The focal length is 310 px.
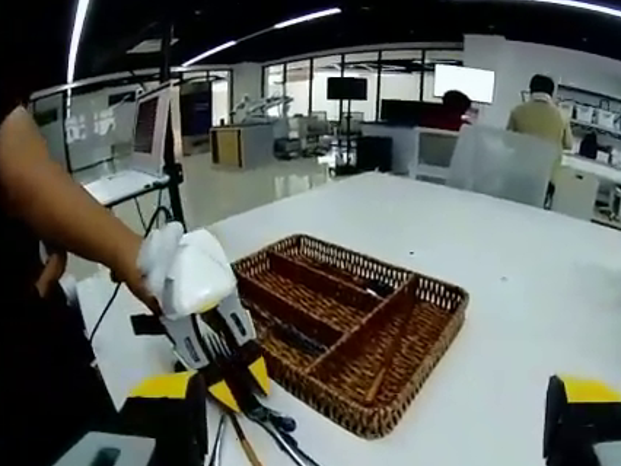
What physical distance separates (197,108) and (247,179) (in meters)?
2.770

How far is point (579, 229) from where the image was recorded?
692 millimetres

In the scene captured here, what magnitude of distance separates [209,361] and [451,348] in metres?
0.308

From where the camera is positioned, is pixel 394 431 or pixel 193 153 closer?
pixel 394 431

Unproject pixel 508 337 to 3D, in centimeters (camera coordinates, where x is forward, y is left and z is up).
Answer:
(37.3, -29.1, -15.9)

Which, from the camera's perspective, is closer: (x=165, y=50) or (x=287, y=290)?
(x=287, y=290)

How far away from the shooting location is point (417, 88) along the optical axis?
16.546 feet

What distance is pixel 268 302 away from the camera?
0.452m

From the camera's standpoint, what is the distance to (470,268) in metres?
0.546

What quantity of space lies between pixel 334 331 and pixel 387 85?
19.668 ft

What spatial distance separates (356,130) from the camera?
17.621 ft

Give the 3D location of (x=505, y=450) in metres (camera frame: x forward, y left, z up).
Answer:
(0.206, -0.184, -0.226)

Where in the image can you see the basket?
[354,325]

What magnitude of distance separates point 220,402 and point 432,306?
0.337 m

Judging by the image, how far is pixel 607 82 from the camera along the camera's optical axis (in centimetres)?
253.7

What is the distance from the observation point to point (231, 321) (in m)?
0.297

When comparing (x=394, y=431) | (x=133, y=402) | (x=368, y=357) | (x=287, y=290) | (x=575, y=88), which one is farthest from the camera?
(x=575, y=88)

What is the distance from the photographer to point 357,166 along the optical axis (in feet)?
15.960
